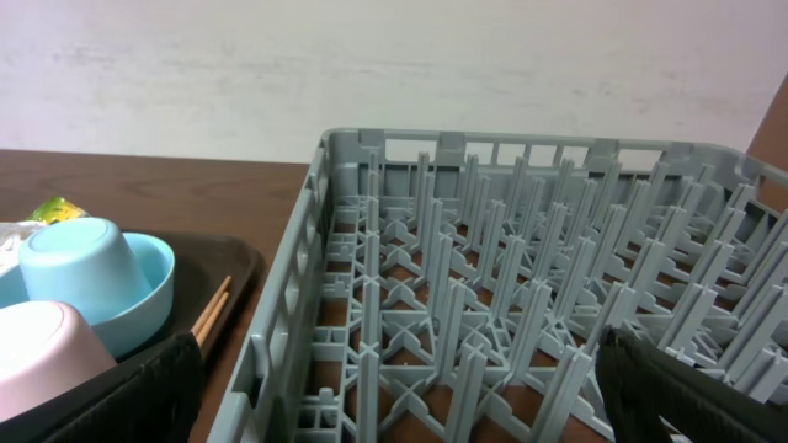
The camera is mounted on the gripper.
> How far forward along the gripper's axis does the light-blue bowl @ (124, 331) sit relative to the gripper's fingertips (mm)? Leave out the unit.
147
> Is the grey rack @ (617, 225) leftward or rightward of the gripper?
right
> How much distance separates the camera from the grey rack (mm)? Leave out the unit.
370
> lateral delta fingertips to the light-blue bowl @ (124, 331)
Measure in mm. Leave out the unit. Count right as positive.
-187
